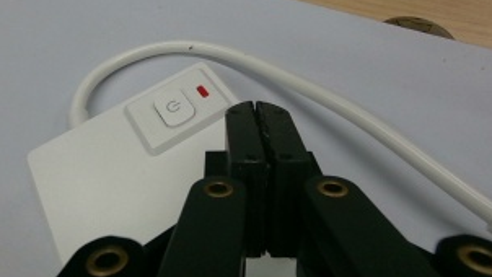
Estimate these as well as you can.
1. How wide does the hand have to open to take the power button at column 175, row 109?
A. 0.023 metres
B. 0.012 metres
B.
